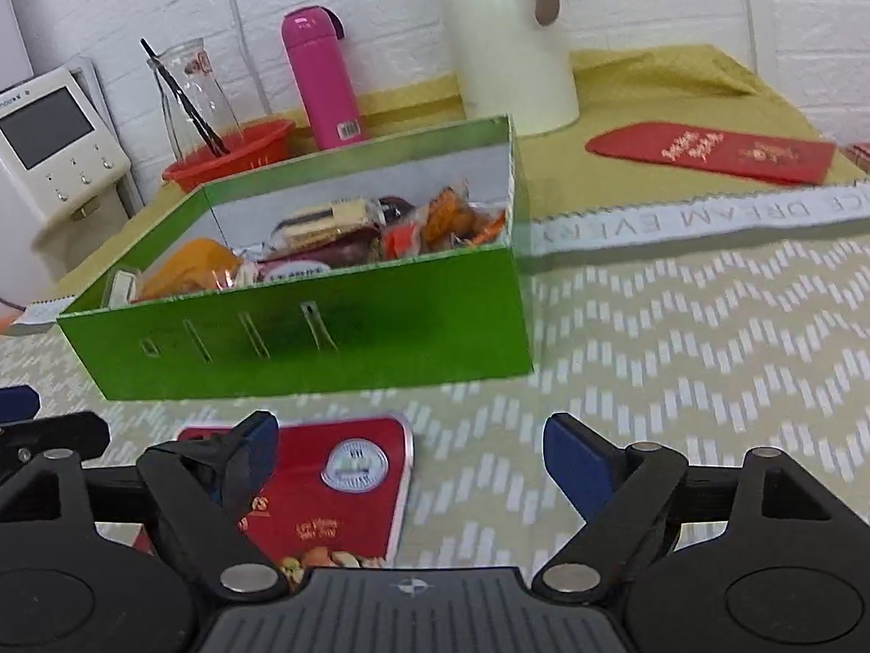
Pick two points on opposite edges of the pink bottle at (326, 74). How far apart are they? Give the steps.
Actual span ~ 6.4 cm
Endpoints: (296, 85), (347, 68)
Span in the image = sqrt((347 - 296)**2 + (85 - 68)**2) = 54 px
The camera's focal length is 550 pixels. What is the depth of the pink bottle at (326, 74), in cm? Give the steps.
Distance from the camera = focal length * actual span / span in the image = 550 * 6.4 / 54 = 65.2 cm
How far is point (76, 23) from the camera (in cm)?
70.8
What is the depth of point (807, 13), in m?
0.50
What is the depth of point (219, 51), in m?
0.71
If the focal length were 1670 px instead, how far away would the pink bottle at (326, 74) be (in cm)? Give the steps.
Distance from the camera = focal length * actual span / span in the image = 1670 * 6.4 / 54 = 197.9 cm
